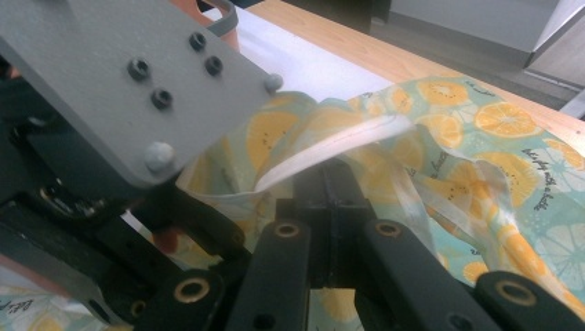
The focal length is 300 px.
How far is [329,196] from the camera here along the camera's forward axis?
0.087m

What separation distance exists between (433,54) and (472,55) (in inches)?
7.02

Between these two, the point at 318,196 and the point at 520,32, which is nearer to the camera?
the point at 318,196

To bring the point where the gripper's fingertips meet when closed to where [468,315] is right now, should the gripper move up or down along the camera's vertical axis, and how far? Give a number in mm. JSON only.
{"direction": "down", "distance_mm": 18}

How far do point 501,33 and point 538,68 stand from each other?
229mm

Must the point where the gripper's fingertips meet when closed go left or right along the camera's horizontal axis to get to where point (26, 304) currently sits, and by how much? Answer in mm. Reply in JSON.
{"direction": "left", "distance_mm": 163}

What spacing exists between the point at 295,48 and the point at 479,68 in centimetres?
134.6

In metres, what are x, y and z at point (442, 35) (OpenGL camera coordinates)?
(0.793, 0.687, -1.573)

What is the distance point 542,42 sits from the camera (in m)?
1.360

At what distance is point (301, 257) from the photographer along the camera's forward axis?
0.064 metres

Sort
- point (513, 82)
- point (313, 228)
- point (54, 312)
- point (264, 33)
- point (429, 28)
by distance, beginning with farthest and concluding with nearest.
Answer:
1. point (429, 28)
2. point (513, 82)
3. point (264, 33)
4. point (54, 312)
5. point (313, 228)

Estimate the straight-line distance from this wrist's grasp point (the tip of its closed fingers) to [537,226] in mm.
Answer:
179

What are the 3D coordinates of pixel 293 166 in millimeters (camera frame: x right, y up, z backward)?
(0, 0, -110)

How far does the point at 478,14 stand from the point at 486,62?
0.754 feet

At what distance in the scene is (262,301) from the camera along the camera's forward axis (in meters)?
0.052

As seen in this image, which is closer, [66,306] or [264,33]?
[66,306]

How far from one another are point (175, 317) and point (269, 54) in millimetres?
408

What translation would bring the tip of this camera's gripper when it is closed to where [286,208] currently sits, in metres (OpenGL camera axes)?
(-0.011, -0.007, 0.022)

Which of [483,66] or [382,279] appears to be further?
[483,66]

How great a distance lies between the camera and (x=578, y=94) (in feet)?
3.845

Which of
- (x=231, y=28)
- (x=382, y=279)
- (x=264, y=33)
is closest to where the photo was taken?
(x=382, y=279)

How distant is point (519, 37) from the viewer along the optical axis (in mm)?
1350

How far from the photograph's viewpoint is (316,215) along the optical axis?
3.27 inches

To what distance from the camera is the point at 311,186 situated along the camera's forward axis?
9.5cm

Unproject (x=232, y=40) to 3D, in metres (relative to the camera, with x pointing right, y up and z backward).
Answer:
(-0.064, 0.134, -0.321)

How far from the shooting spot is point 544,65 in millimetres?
1365

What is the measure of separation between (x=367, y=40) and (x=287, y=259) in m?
0.451
